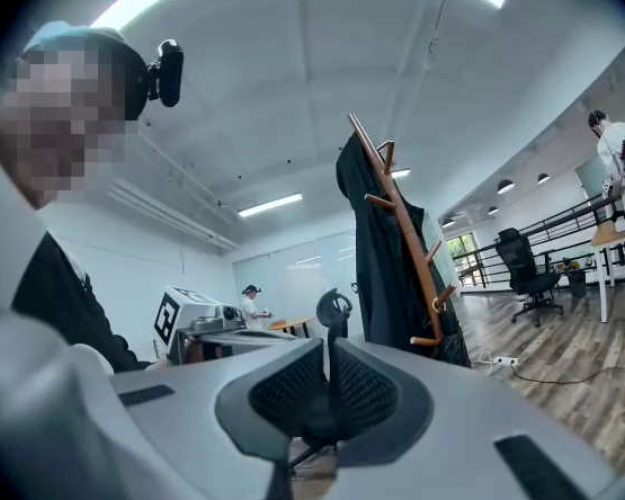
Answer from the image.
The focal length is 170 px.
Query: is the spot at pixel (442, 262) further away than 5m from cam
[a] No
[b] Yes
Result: a
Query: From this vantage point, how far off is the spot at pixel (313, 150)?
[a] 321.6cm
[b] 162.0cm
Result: a
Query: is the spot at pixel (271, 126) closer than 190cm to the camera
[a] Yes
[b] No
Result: b
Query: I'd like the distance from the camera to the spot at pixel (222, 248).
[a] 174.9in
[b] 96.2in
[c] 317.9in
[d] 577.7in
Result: a
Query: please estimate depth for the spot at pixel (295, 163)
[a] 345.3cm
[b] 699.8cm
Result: a
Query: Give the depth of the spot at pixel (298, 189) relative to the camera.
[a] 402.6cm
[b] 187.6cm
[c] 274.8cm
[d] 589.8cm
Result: a
